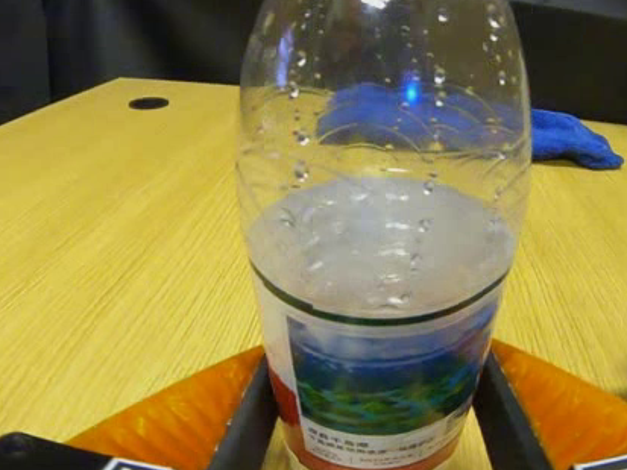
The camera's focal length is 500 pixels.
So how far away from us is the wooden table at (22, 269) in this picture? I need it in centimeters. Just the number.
25.9
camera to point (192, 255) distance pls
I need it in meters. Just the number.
0.281
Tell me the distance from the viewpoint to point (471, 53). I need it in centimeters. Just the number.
6.9
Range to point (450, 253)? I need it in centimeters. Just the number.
8.2
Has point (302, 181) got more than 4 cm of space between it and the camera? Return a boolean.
True
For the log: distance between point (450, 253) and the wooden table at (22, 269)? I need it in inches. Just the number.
10.7
